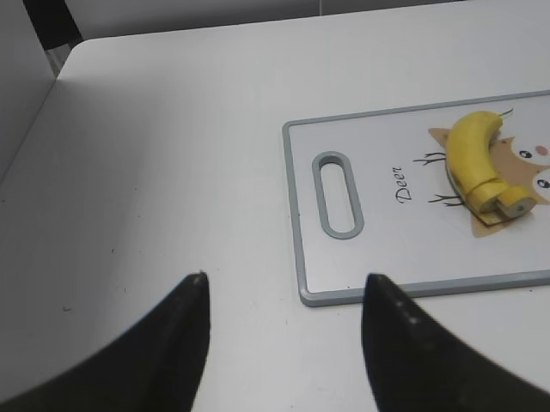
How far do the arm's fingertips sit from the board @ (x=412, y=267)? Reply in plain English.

I'd put it at 267 mm.

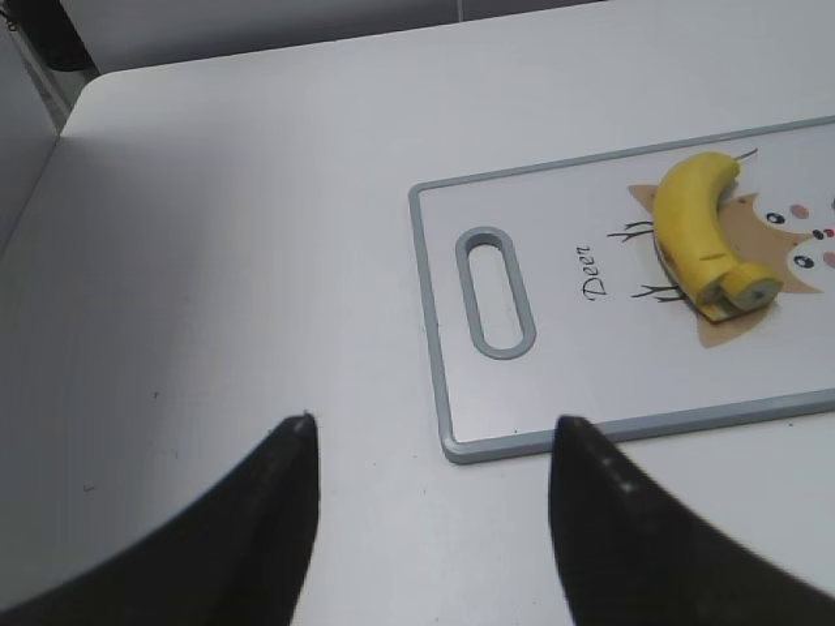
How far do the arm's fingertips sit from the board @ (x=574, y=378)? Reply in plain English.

I'd put it at 265 mm.

